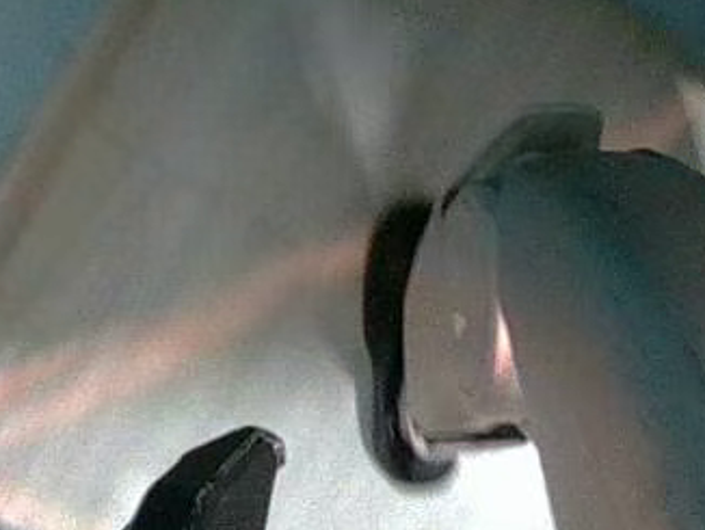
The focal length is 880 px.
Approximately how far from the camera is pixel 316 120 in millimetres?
604

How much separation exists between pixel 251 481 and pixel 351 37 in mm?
523

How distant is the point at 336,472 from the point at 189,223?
0.196 m

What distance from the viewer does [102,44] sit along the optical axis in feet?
1.937

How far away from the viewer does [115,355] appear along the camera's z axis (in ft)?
1.993

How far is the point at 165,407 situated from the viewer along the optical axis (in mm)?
607

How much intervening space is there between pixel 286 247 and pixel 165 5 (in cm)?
17.4

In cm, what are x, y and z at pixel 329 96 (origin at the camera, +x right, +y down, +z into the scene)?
(-1.4, -11.2, 60.2)

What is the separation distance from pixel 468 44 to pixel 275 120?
14.0cm

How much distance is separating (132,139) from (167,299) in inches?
4.20

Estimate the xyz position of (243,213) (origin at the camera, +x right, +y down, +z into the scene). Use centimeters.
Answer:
(-7.1, -3.4, 60.6)

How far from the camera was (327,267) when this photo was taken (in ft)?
2.003

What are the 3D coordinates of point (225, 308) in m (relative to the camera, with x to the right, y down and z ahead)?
(-0.084, 0.030, 0.609)

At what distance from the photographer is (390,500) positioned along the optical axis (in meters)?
0.615

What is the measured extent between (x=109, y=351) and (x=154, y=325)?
1.34 inches

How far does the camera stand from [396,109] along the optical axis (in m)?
0.605

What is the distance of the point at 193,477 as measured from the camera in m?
0.096

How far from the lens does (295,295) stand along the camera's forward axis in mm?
611
